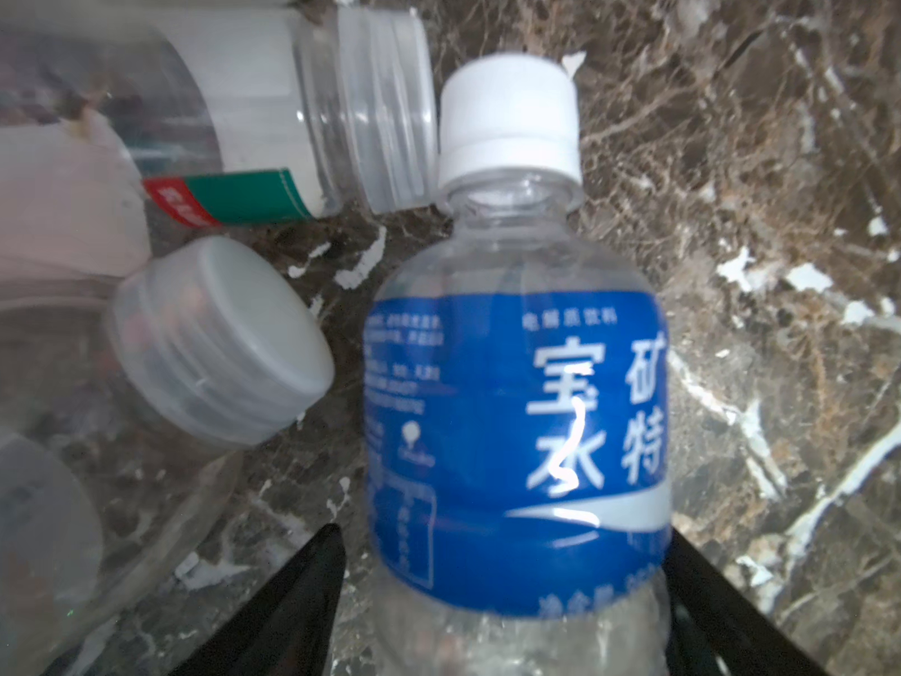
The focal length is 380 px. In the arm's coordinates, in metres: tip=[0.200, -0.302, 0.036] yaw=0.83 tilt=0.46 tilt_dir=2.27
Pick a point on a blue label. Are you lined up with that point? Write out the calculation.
Blue label: pixel (516, 402)
Spot straight below the gripper: (483, 498)
Gap right in the picture: about 0.002 m
Gap up in the picture: about 0.041 m
Picture right, in the arm's axes = (cos(yaw), sin(yaw)) = (cos(0.83), sin(0.83)) = (0.675, 0.738)
Picture up, in the arm's axes = (-sin(yaw), cos(yaw)) = (-0.738, 0.675)
Move = gap right * picture right + gap up * picture up = 0.002 * (0.675, 0.738) + 0.041 * (-0.738, 0.675) = (-0.029, 0.029) m
New position = tip + move = (0.200, -0.302) + (-0.029, 0.029) = (0.171, -0.273) m
Length of the move = sqrt((-0.029)^2 + 0.029^2) = 0.041 m
Lined up (within 0.02 m)? 0.041 >= 0.02, so no
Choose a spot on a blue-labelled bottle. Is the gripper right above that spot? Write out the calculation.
Blue-labelled bottle: pixel (516, 336)
Spot straight below the gripper: (483, 498)
Gap right in the picture: about 0.002 m
Gap up in the picture: about 0.050 m
Picture right, in the arm's axes = (cos(yaw), sin(yaw)) = (cos(0.83), sin(0.83)) = (0.675, 0.738)
Picture up, in the arm's axes = (-sin(yaw), cos(yaw)) = (-0.738, 0.675)
Move = gap right * picture right + gap up * picture up = 0.002 * (0.675, 0.738) + 0.050 * (-0.738, 0.675) = (-0.036, 0.035) m
New position = tip + move = (0.200, -0.302) + (-0.036, 0.035) = (0.164, -0.267) m
Length of the move = sqrt((-0.036)^2 + 0.035^2) = 0.050 m
Lined up (within 0.02 m)? 0.050 >= 0.02, so no
